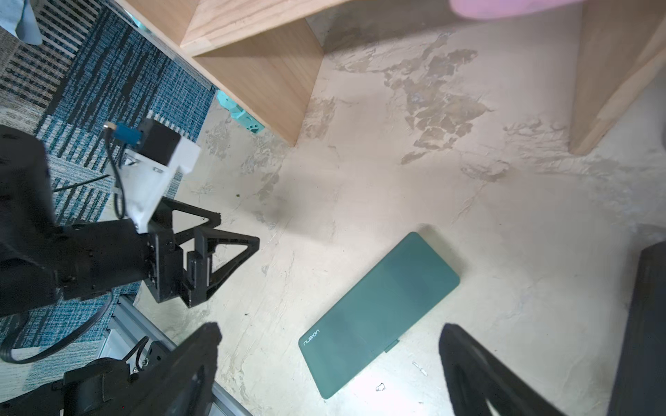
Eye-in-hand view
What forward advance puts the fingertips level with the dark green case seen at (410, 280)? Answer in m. approximately 0.136 m
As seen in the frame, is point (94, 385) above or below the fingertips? below
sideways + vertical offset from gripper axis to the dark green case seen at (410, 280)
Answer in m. 0.089 m to the right, then 0.098 m down
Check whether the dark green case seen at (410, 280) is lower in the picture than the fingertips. no
